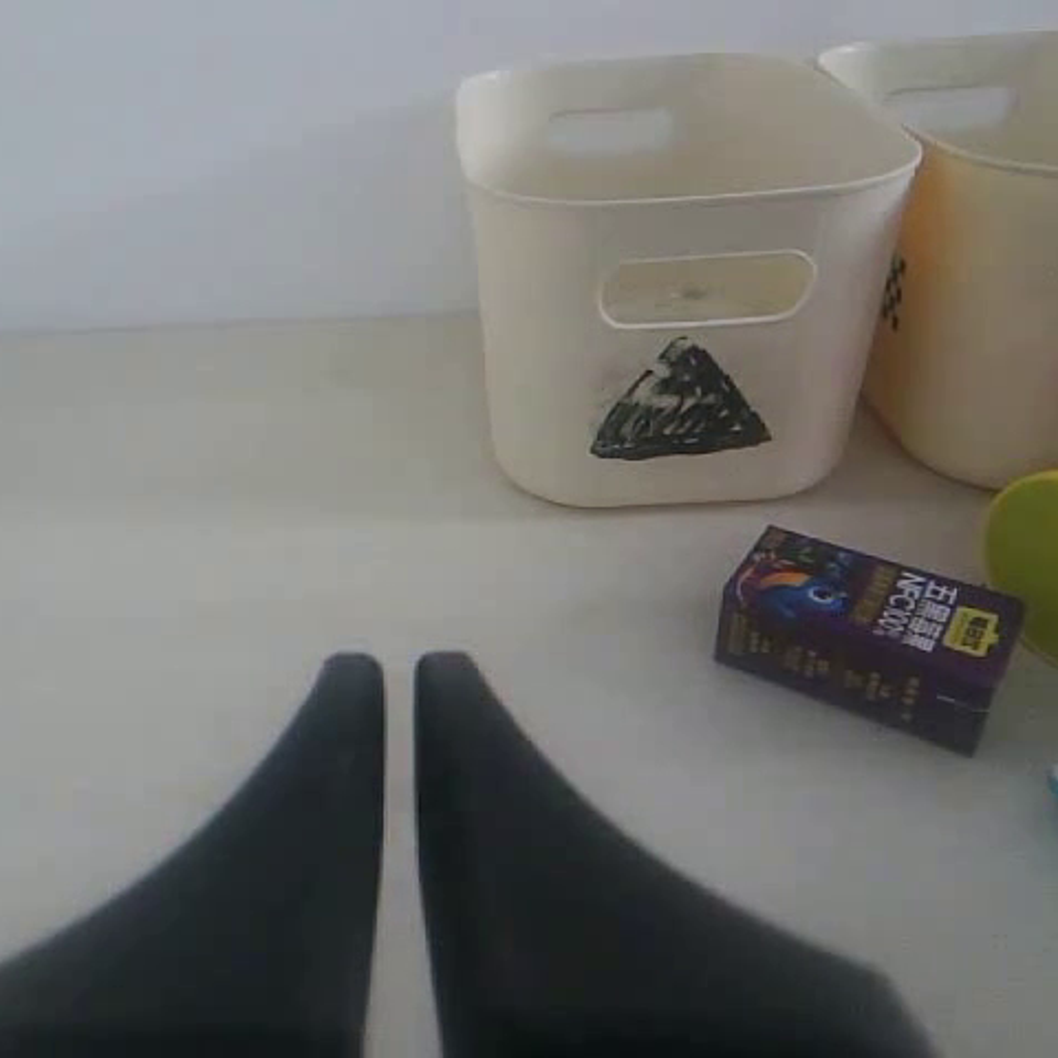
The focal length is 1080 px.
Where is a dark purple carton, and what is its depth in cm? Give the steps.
Position in the image: (900, 644)
Edge pixels: (837, 704), (890, 563)
Span in pixels = sqrt((890 - 837)^2 + (704 - 563)^2) = 151 px
Real span ≈ 5.4 cm
Depth = focal length * real span / span in pixels = 1080 * 5.4 / 151 = 38.6 cm
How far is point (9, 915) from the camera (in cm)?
33.0
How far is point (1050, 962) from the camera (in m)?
0.291
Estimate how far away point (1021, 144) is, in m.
0.614
